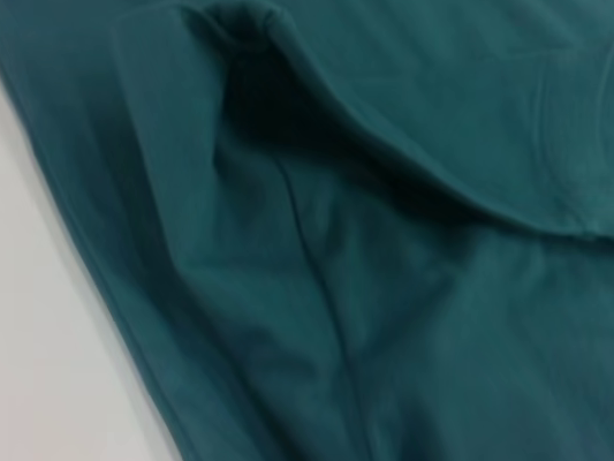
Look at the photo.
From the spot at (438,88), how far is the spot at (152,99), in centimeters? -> 15.4 cm.
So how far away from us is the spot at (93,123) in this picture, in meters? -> 0.250 m.
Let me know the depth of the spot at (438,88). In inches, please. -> 12.2 in.
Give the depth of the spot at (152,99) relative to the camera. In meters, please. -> 0.195 m.
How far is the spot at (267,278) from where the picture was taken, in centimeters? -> 22.6 cm.
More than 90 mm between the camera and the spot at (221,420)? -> Yep.
